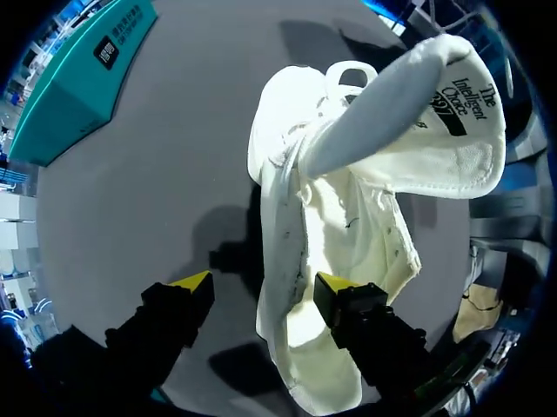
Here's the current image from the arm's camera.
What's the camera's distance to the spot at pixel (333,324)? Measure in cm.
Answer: Around 8.0 cm.
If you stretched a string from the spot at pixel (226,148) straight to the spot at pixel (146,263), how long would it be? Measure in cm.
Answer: Around 15.9 cm.
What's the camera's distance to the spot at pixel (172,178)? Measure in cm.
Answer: Around 17.5 cm.
